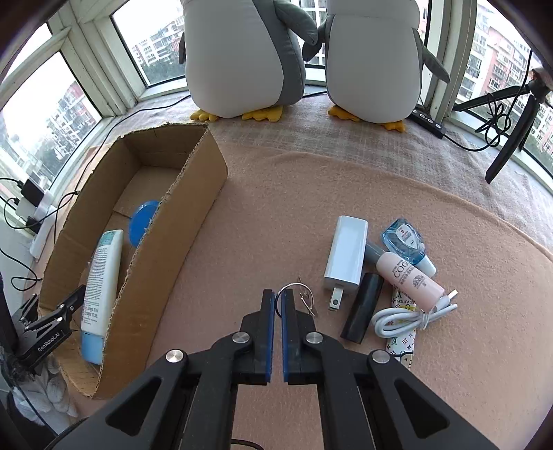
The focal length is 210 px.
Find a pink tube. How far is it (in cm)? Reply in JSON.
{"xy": [408, 277], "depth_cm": 12.1}
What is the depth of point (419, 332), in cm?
13.0
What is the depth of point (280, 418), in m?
0.12
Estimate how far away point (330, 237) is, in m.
0.17
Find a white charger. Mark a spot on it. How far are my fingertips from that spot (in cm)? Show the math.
Where the fingertips would meet: pixel (279, 299), depth ≈ 12.9 cm
White charger: pixel (347, 254), depth ≈ 13.1 cm
Forward = object depth - fingertip depth = 13.1 - 12.9 = 0.2 cm
Right of the fingertips ≈ 4.4 cm
Down from the fingertips ≈ -2.7 cm
Distance = √(forward² + right² + down²) = √(0.2² + 4.4² + (-2.7)²) = 5.2 cm
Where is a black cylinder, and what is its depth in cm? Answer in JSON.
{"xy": [363, 306], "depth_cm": 13.4}
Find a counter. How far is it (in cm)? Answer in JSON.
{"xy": [277, 208], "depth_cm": 19.2}
